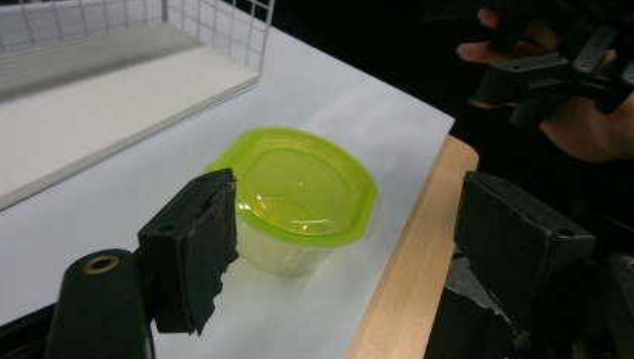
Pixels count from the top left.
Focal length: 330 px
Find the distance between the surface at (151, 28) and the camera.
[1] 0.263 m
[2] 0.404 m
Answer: 2
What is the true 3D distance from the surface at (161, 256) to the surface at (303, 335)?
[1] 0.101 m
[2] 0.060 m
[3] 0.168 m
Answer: 3
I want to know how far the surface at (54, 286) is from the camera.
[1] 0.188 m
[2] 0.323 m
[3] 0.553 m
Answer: 1
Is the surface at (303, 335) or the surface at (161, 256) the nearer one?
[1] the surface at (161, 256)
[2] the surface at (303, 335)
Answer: 1
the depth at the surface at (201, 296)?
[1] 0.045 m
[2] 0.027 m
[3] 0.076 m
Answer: 3
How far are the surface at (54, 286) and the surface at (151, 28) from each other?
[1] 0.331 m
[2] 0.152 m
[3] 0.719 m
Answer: 1
